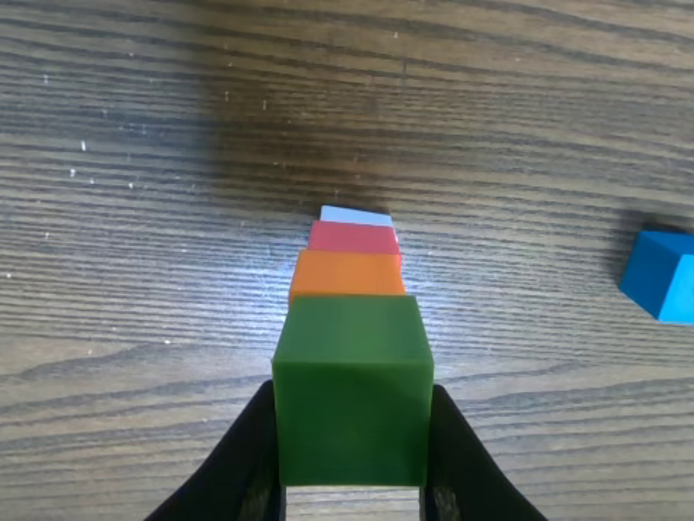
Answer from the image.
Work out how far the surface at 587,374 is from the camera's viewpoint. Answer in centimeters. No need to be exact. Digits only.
20
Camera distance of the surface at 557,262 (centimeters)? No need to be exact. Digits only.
18
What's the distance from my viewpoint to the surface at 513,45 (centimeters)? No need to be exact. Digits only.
16
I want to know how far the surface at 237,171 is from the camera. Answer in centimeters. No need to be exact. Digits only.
17
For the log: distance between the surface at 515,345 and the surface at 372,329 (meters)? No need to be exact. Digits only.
0.13
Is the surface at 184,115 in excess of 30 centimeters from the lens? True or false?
False
